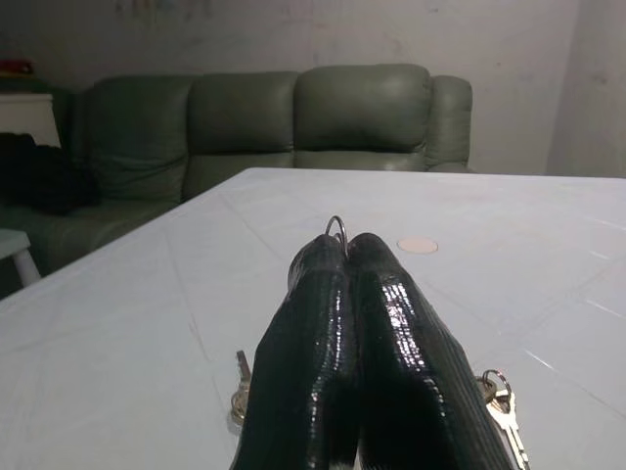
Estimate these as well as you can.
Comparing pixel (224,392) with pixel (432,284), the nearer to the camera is pixel (224,392).
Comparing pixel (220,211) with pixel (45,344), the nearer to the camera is pixel (45,344).
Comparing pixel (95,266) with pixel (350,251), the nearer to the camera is pixel (350,251).
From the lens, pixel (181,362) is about 290 millimetres away.
